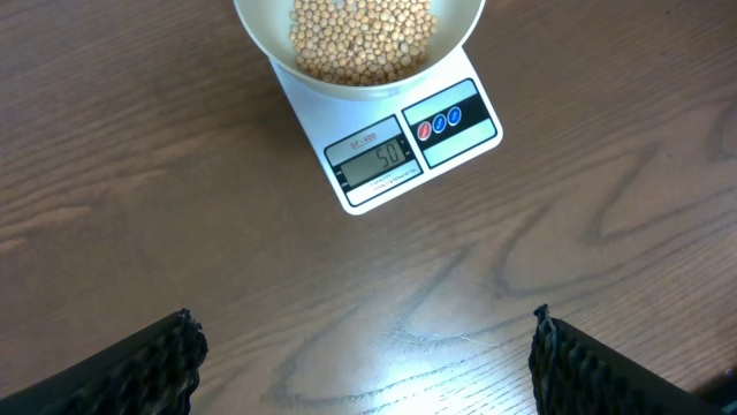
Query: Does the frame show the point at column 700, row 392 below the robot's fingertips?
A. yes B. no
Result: A.
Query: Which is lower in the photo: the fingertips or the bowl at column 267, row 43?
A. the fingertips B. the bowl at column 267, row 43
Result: A.
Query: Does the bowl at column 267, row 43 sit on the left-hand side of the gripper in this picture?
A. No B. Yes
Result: B.
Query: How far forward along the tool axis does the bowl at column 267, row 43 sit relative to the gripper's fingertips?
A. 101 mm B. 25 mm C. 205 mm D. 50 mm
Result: C.
